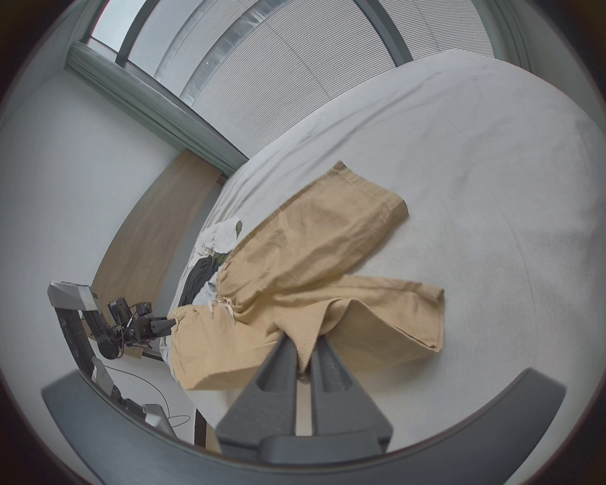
Input: Let me know the depth of point (381, 159). Tell me briefly.
Output: About 11.3 inches.
Input: how far is point (430, 350) from point (436, 350) in real life
Tell me briefly.
Output: Looks like 0.7 inches.
Input: Now determine: point (430, 350) or point (383, 229), which is farther from the camera? Tell me briefly.
Output: That's point (383, 229).
Input: dist point (406, 260) to point (381, 159)? Tell me briefly.
Output: Best guess: 8.7 inches.
